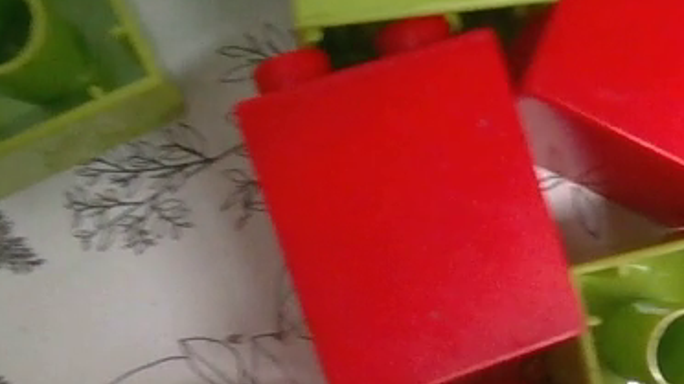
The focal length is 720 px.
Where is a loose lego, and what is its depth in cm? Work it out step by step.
Position in the image: (401, 215)
Edge pixels: (361, 66), (464, 375)
Size in the image = √((464 − 361)² + (375 − 66)²) = 326 px
Physical size ≈ 3.8 cm
Depth = focal length × physical size / size in the image = 720 × 3.8 / 326 = 8.4 cm
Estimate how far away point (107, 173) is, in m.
0.108
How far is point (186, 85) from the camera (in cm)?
10.9
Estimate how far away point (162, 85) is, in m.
0.087
